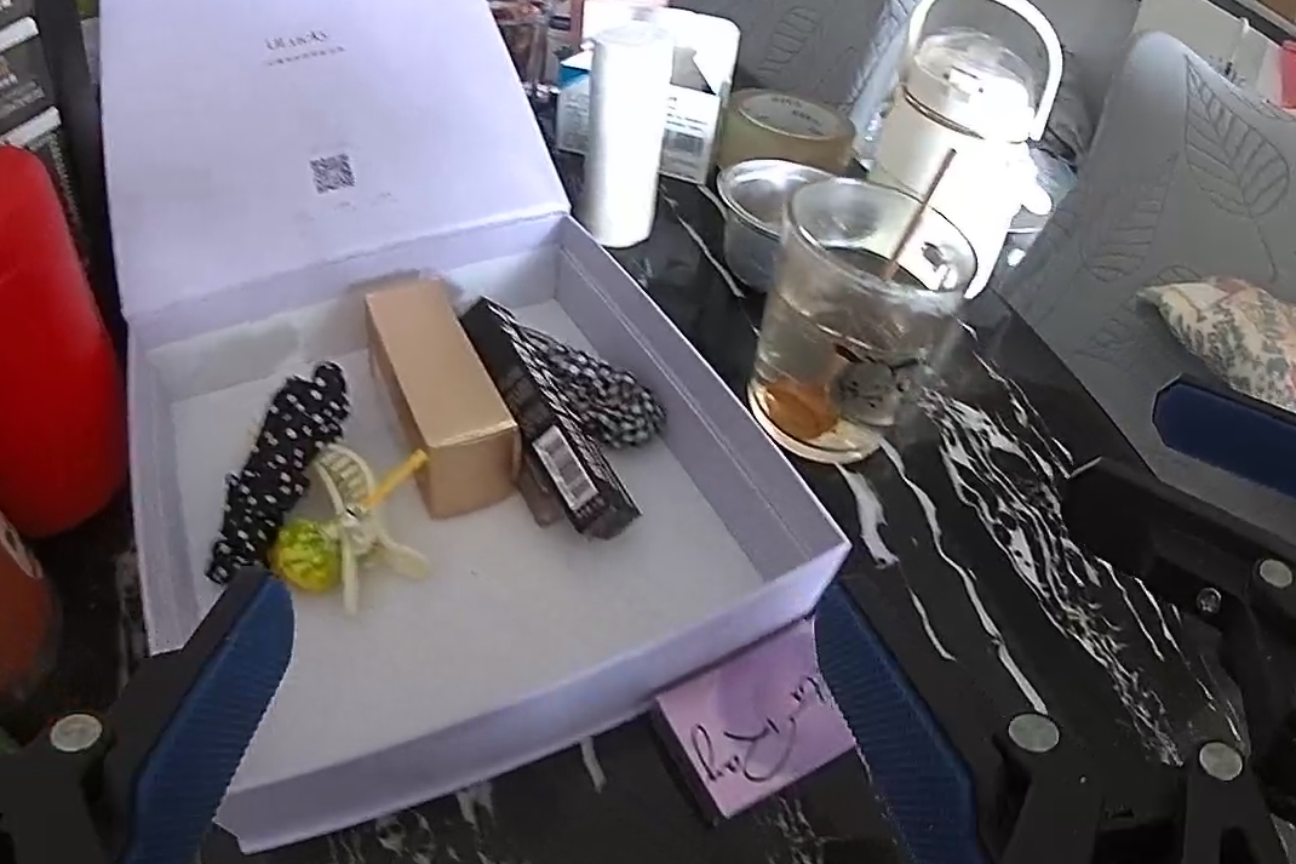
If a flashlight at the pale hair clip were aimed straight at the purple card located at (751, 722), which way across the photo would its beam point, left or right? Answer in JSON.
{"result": "right"}

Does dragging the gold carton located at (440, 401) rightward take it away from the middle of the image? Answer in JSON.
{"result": "no"}

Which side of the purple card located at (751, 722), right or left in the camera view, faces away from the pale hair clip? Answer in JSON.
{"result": "right"}

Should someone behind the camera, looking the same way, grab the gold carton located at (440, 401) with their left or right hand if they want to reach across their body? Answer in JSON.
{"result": "right"}

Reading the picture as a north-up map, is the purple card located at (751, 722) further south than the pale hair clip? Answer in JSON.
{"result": "yes"}

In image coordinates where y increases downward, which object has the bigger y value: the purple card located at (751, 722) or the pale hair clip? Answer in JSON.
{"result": "the purple card"}

